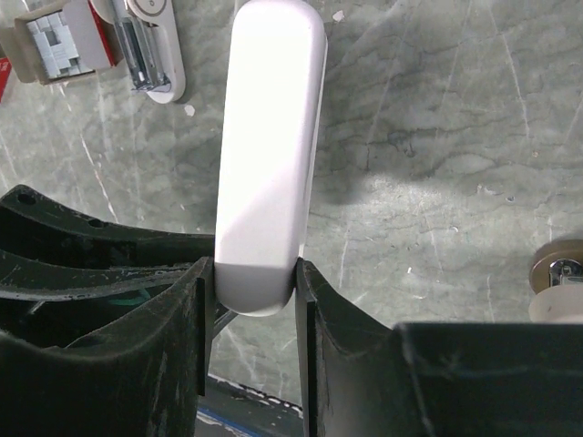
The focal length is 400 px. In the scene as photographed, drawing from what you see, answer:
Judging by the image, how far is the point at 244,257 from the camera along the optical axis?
0.437 feet

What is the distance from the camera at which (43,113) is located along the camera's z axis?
293 millimetres

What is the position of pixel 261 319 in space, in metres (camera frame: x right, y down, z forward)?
(-0.021, 0.070, 0.273)

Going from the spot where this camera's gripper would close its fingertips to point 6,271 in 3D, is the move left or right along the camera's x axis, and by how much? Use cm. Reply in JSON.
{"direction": "left", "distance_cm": 9.3}

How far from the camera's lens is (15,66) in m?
0.242

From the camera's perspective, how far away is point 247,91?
0.120m

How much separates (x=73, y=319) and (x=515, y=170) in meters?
0.179

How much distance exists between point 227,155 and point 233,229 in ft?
0.081

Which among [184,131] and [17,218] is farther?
[184,131]

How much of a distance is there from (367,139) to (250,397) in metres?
0.251

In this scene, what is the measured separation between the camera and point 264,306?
13.9 cm

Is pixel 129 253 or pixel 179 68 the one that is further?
pixel 179 68

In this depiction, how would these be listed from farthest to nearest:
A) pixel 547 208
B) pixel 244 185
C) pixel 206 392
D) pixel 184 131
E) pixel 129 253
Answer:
pixel 184 131, pixel 129 253, pixel 547 208, pixel 244 185, pixel 206 392

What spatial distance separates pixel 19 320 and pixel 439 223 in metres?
0.173

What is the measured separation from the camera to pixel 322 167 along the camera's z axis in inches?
7.44

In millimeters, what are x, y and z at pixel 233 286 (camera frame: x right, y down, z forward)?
(-20, 23, 136)

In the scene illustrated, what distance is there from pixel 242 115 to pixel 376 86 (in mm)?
64

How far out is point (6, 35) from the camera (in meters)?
0.237

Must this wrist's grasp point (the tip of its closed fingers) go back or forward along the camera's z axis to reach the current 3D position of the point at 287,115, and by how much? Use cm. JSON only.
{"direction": "back", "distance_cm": 2.8}

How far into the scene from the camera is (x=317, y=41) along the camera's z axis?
11.6cm

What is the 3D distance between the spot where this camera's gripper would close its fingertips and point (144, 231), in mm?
69

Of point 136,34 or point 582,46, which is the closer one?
point 582,46

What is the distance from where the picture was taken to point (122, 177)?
278 millimetres

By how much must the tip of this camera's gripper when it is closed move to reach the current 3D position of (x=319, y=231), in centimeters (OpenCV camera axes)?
(2.7, -1.1, 5.9)

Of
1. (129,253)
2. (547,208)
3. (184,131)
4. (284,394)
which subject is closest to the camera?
(547,208)

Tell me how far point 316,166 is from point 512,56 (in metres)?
0.089

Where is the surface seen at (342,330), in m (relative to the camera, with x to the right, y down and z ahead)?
(0.010, 0.022, 0.078)
